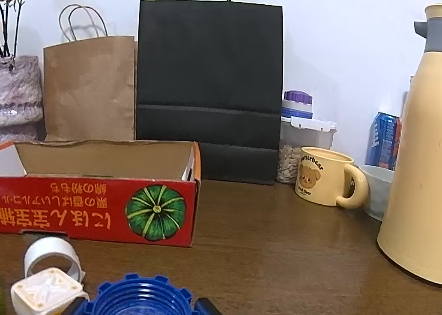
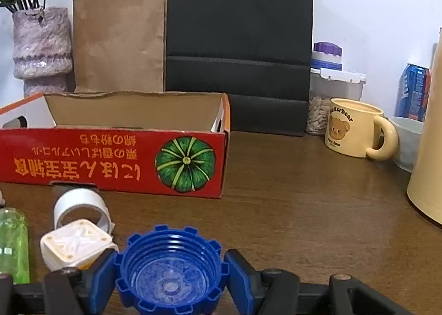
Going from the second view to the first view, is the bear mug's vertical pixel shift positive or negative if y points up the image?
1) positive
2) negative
2
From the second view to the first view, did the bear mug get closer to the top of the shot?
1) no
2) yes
1
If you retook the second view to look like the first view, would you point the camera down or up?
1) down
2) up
2
